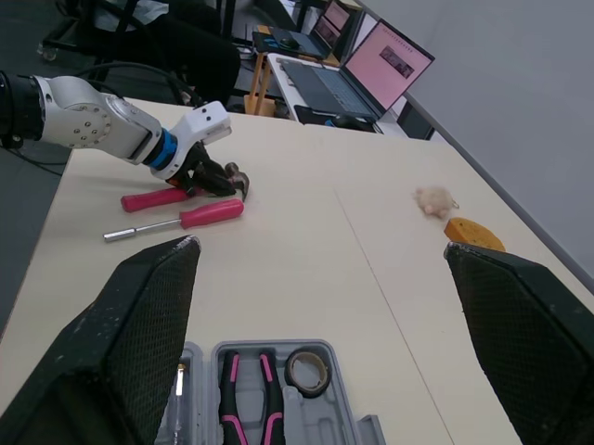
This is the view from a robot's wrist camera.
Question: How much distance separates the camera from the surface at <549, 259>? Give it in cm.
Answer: Approximately 63.5 cm.

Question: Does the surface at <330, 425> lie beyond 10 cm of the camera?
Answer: Yes.

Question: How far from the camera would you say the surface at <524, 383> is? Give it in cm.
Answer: Approximately 6.9 cm.

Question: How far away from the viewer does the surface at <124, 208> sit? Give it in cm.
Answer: Approximately 44.4 cm.

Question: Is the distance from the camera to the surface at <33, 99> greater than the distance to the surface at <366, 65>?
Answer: No.

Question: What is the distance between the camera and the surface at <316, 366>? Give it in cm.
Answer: Approximately 34.6 cm.

